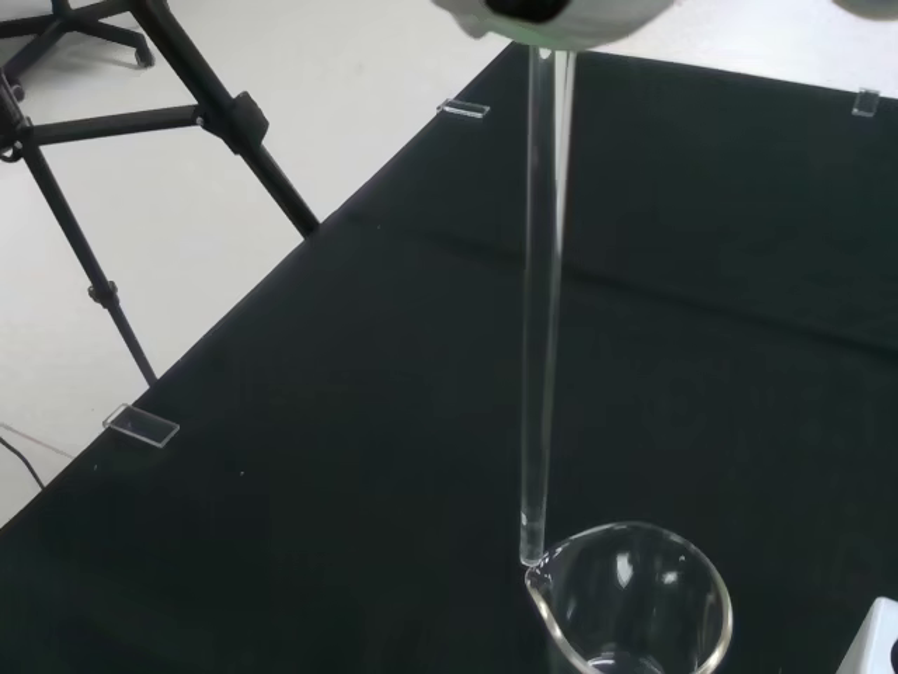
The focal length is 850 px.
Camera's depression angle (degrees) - 43 degrees
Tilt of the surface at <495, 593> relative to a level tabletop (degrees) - 0 degrees
